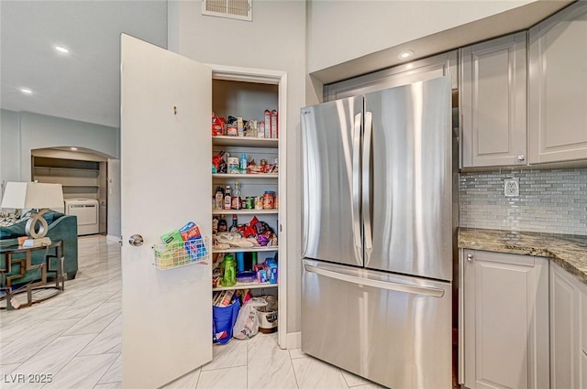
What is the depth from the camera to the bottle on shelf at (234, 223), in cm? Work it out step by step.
Edges: (235, 214), (232, 231)
Actual span across the line of sight ~ 16.3 cm
Span in pixels = sqrt((235 - 232)**2 + (231 - 214)**2) = 17 px
Focal length ~ 260 px
Depth = focal length * actual span / span in pixels = 260 * 16.3 / 17 = 249.3 cm
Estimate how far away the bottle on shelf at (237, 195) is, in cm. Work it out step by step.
Edges: (237, 181), (237, 209)
Actual span across the line of sight ~ 24.0 cm
Span in pixels = 209 - 181 = 28 px
Depth = focal length * actual span / span in pixels = 260 * 24.0 / 28 = 222.9 cm
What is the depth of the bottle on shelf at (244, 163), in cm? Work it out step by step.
Edges: (243, 153), (243, 173)
Actual span across the line of sight ~ 17.2 cm
Span in pixels = 173 - 153 = 20 px
Depth = focal length * actual span / span in pixels = 260 * 17.2 / 20 = 223.6 cm
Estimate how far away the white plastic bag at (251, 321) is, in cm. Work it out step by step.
Edges: (255, 297), (242, 340)
Actual span across the line of sight ~ 37.3 cm
Span in pixels = sqrt((255 - 242)**2 + (340 - 297)**2) = 45 px
Depth = focal length * actual span / span in pixels = 260 * 37.3 / 45 = 215.5 cm
